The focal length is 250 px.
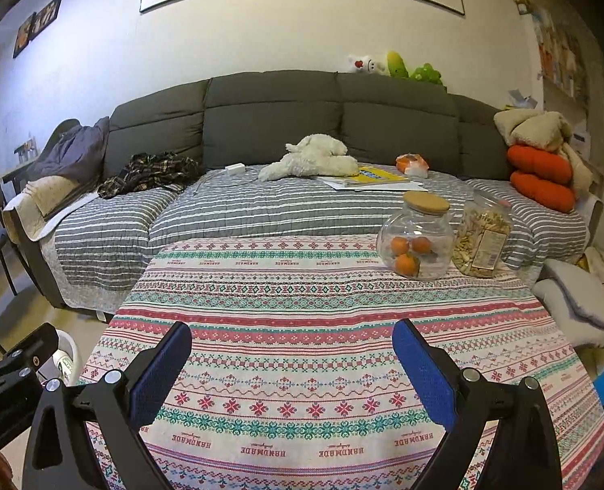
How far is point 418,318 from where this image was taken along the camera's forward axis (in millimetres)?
312

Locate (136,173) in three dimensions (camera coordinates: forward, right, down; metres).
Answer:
(0.765, -0.622, -0.280)

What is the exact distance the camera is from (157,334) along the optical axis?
0.943ft

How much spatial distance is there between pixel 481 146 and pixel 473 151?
0.202 ft

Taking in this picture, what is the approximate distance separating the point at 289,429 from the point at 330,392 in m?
0.06

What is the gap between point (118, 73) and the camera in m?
0.89

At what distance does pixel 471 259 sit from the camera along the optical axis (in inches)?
15.12

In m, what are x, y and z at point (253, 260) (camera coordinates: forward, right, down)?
(0.445, -0.087, 0.028)

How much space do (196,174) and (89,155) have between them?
0.59 meters

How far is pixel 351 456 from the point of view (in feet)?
0.53

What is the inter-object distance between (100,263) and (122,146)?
0.66 meters

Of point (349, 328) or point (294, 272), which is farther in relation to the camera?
point (294, 272)

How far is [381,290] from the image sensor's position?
1.211 feet

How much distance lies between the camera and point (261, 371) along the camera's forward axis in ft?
0.82

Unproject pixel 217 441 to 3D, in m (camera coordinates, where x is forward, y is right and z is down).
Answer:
(0.172, -0.079, 0.186)

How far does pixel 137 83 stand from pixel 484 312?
1.69 metres

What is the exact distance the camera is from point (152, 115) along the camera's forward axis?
2.917 feet

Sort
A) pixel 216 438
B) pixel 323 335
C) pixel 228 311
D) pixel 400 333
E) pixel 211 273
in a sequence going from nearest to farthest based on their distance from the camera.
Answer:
pixel 400 333
pixel 216 438
pixel 323 335
pixel 228 311
pixel 211 273

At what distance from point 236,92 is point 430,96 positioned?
899mm

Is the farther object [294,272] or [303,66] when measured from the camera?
[303,66]

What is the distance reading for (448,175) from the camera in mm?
923

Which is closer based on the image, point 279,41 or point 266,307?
point 266,307

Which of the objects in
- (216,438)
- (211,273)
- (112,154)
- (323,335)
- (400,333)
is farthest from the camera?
(112,154)
